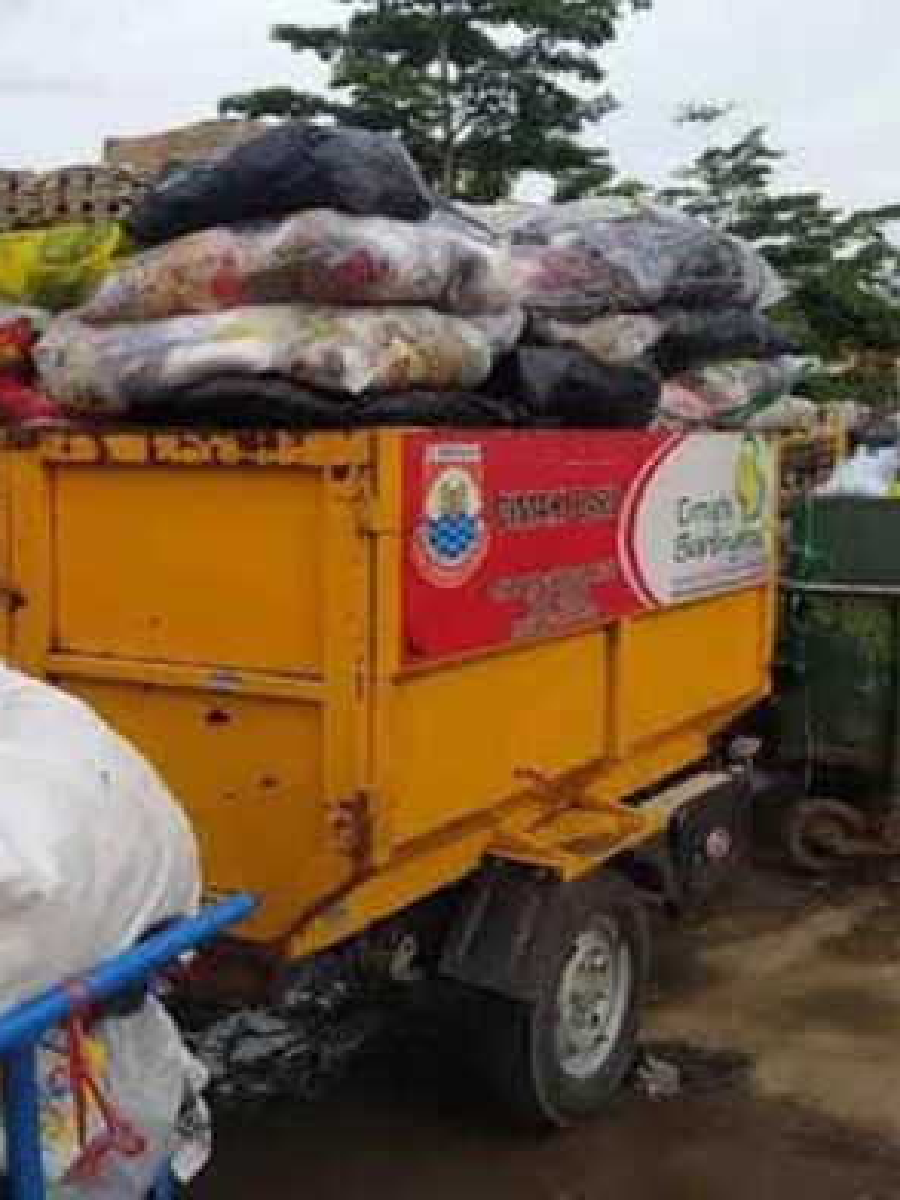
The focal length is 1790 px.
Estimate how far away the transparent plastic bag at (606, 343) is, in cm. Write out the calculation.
Edges: (530, 330), (665, 330)
True size ≈ 34.9 cm
Size in the image = 665 - 530 = 135 px
Distance = focal length * true size / size in the image = 1790 * 34.9 / 135 = 462.7 cm
